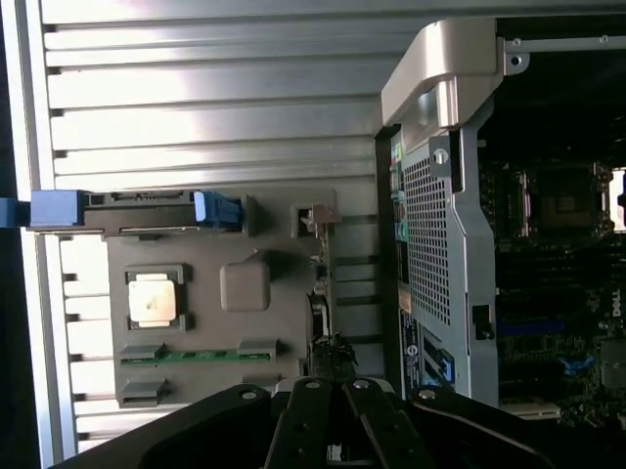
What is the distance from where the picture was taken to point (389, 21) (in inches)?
14.47

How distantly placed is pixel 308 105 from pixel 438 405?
325 mm

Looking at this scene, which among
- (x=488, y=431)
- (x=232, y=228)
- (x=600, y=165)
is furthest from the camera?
(x=600, y=165)

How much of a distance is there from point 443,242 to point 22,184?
386mm

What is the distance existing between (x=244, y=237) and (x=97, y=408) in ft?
0.740

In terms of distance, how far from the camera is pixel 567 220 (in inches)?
14.28

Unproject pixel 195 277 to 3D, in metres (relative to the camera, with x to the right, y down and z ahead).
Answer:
(-0.112, 0.036, 0.369)

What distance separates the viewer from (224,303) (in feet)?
0.767

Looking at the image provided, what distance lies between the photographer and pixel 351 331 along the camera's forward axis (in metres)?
0.382

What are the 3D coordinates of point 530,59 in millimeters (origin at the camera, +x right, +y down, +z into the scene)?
(126, -104, 219)

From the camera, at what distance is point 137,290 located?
1.154 ft

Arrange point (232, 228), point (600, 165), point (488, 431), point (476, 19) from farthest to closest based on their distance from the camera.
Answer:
1. point (600, 165)
2. point (232, 228)
3. point (476, 19)
4. point (488, 431)

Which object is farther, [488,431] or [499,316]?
[499,316]

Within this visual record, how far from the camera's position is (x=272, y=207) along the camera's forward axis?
372 mm

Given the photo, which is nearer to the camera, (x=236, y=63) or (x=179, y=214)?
(x=179, y=214)

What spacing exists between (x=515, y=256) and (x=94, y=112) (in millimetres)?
426

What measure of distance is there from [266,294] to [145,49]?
0.934 feet

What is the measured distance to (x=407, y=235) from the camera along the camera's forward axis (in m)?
0.325

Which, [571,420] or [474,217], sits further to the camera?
[571,420]

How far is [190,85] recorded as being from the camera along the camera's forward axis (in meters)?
0.367

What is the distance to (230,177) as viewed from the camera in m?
0.372

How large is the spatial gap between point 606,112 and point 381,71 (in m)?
0.214

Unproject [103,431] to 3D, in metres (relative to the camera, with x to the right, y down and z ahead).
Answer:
(-0.209, 0.193, 0.381)
